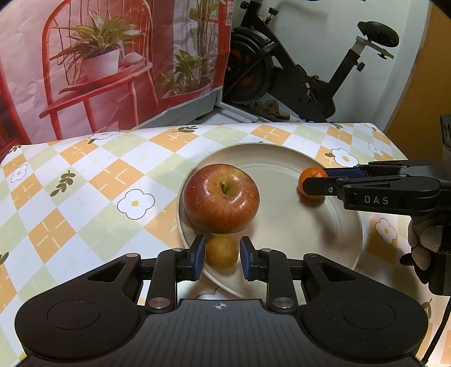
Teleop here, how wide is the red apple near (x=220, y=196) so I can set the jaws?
6.4 cm
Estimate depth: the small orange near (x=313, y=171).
22.8 cm
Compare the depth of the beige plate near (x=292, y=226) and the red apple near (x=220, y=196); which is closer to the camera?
The red apple
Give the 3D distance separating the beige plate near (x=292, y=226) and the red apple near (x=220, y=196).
9.7 cm
